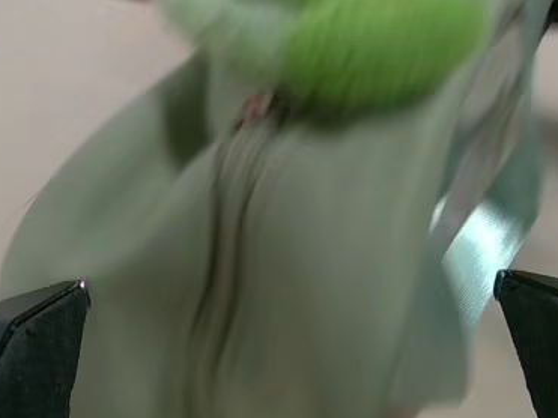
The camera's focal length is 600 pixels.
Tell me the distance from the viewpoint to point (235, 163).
4.3 in or so.

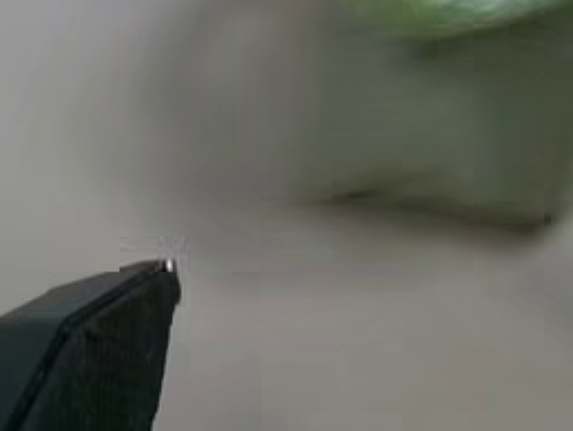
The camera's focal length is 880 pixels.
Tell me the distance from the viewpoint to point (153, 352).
3.8 in or so.

